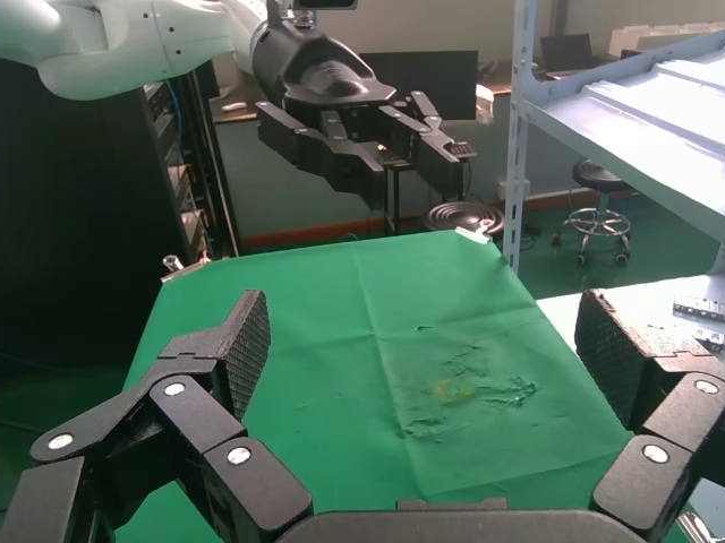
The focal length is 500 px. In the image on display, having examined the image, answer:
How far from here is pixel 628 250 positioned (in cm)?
277.9

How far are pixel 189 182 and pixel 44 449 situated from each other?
2.55 m

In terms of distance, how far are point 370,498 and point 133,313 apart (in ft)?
5.80

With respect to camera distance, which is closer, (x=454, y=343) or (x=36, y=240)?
(x=454, y=343)

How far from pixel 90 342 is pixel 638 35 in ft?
9.10

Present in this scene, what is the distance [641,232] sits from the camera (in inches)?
119.28

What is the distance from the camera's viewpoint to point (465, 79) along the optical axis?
1.91m

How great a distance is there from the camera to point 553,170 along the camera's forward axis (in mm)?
3168

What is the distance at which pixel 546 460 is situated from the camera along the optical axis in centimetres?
53.4

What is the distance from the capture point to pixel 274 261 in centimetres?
95.6

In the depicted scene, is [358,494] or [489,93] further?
[489,93]

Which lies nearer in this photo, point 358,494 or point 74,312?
point 358,494

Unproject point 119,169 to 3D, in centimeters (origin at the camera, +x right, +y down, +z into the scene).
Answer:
(-81.8, -34.7, 172.7)

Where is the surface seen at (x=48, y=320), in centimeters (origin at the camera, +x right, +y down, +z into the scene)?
(-121.8, 19.2, 199.4)

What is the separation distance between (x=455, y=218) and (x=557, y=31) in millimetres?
1169

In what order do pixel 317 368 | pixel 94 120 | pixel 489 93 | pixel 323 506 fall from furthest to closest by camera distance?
pixel 489 93 > pixel 94 120 > pixel 317 368 > pixel 323 506

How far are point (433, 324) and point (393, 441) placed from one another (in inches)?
8.92

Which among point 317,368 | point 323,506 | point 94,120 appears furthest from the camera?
point 94,120

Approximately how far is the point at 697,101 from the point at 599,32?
7.535ft

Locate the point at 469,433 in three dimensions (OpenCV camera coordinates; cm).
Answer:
(12.7, 19.3, 57.6)

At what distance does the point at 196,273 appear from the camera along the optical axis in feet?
3.13

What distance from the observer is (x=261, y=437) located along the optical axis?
23.54 inches

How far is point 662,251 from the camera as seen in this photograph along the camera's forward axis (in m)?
2.83
